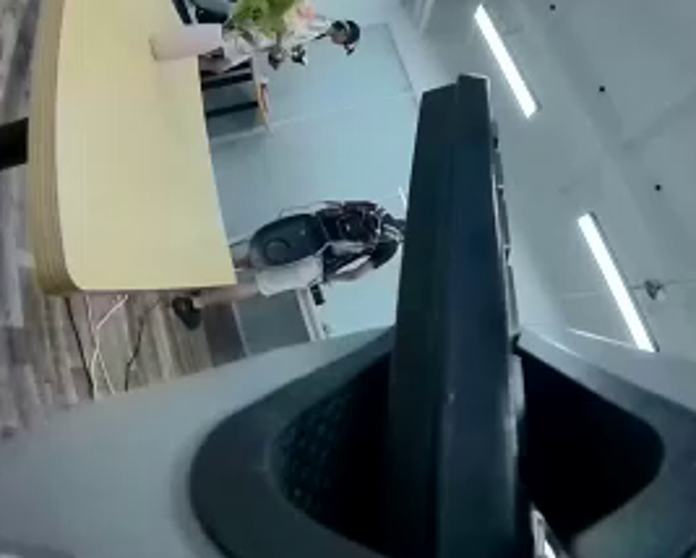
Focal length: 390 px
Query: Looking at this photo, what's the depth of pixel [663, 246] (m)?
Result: 3.054 m
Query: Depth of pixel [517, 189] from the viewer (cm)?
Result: 422.3 cm
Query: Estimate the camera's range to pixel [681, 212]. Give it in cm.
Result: 273.3 cm
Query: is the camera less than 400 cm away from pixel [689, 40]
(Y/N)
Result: Y
